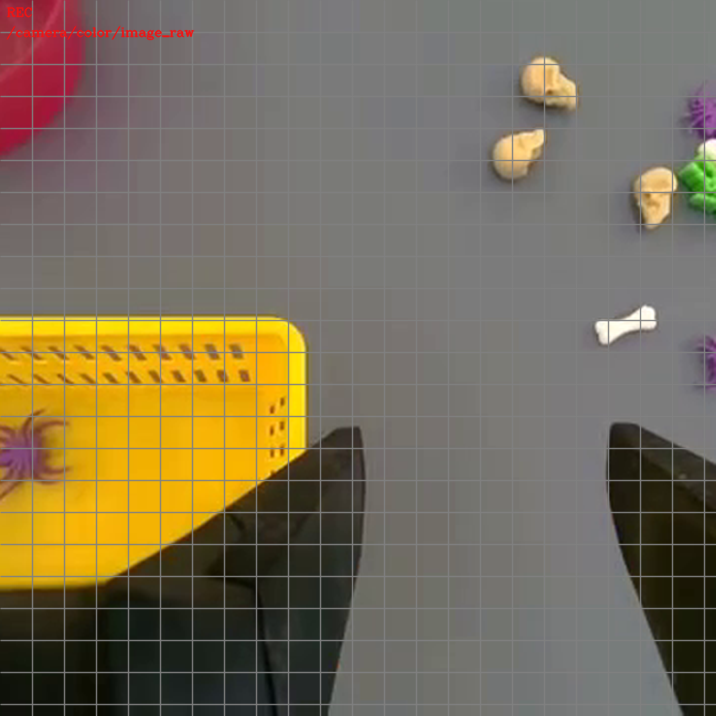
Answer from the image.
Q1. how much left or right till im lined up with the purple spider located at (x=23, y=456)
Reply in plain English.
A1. 14.1 centimeters left.

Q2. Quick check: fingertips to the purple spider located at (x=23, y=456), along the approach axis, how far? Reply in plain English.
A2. The purple spider located at (x=23, y=456): 9.1 centimeters.

